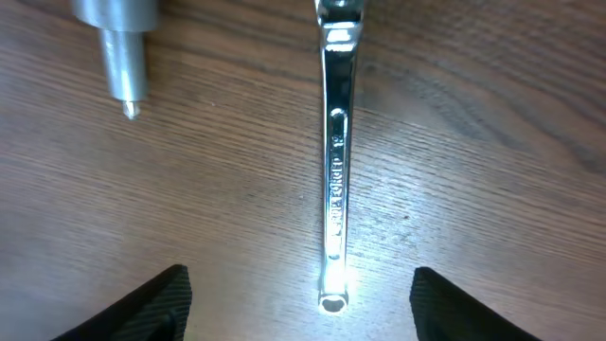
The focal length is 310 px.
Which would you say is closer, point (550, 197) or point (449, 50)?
point (449, 50)

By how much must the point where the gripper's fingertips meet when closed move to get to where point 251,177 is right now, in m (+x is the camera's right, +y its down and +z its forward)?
(-0.021, -0.031, 0.039)

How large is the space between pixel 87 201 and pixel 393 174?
0.474ft

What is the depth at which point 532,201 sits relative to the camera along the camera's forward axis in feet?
0.421

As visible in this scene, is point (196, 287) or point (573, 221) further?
point (196, 287)

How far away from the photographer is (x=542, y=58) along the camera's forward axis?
3.91 inches

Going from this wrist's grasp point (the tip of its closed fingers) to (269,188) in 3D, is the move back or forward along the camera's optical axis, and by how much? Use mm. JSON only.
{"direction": "forward", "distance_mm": 41}

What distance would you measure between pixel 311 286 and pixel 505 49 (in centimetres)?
13.8

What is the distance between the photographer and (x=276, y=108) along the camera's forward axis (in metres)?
0.116

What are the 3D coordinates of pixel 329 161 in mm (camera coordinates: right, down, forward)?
(12, -3, 120)

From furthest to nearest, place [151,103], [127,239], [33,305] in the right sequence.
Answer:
1. [33,305]
2. [127,239]
3. [151,103]

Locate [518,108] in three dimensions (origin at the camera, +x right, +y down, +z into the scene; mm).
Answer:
(78, -22, 109)

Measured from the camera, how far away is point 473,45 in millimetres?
99

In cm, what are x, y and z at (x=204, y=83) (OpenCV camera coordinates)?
(-3.6, -3.2, 11.3)

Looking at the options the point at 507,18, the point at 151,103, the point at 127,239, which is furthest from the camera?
the point at 127,239

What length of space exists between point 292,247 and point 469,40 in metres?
0.114

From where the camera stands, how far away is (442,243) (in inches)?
5.68

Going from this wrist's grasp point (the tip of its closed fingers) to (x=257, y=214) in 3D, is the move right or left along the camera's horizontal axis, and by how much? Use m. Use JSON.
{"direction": "left", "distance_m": 0.020}

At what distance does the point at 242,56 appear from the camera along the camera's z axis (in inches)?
4.20

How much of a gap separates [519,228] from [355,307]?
0.304ft

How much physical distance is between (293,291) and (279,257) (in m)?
0.028

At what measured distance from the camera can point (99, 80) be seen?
11.6cm

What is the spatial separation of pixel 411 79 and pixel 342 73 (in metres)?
0.025

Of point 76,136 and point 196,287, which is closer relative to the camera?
point 76,136

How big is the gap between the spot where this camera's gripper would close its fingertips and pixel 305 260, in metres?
0.064

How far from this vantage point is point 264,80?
11.1 centimetres

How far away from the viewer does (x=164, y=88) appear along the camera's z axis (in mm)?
115
